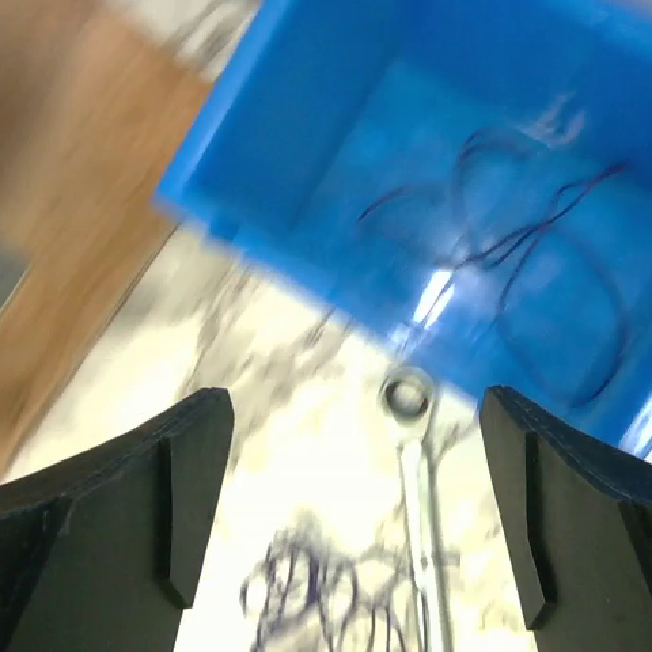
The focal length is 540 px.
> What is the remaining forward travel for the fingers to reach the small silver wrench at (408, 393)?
9.0 centimeters.
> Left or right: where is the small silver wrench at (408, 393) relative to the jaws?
Right.
